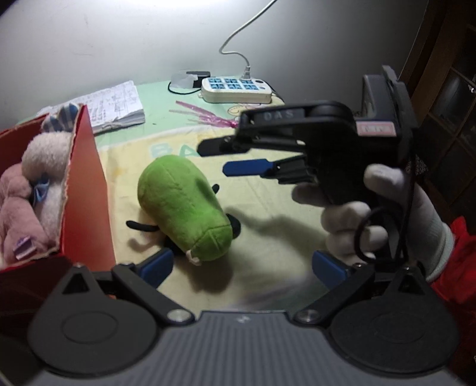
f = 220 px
Q: Say the depth of the red box at x=85, y=237.
A: ~13.2 centimetres
Q: Say the depth of the green plush at x=174, y=192.
A: ~20.8 centimetres
Q: Say the depth of the power strip at x=217, y=90.
A: ~46.2 centimetres
Q: Set the gripper width for the green plush at x=174, y=192: how wide is it?
A: ~6.8 centimetres
